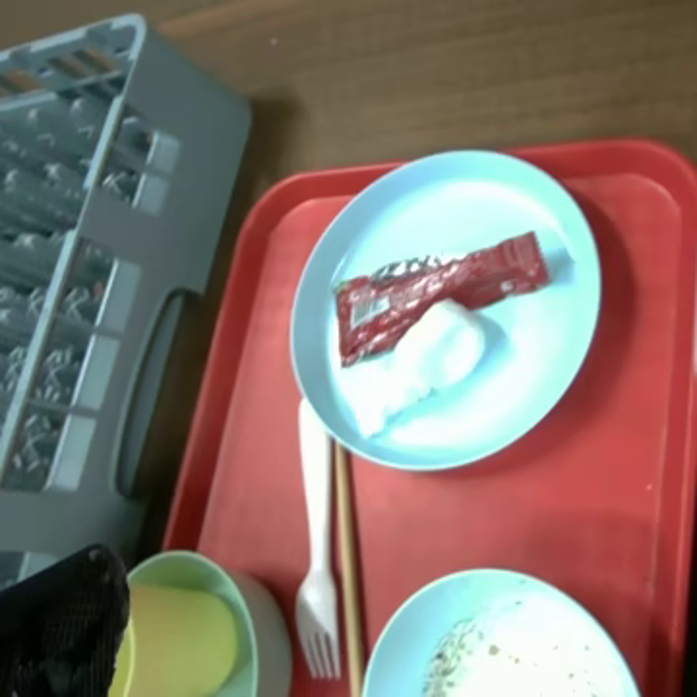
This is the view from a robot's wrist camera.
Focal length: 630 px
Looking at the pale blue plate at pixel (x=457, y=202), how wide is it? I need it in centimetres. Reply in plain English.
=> Width-wise, the pale blue plate at pixel (x=457, y=202) comes in at 18.4 cm.
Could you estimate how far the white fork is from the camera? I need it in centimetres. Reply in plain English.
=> From the viewpoint of this photo, the white fork is 33.8 cm away.
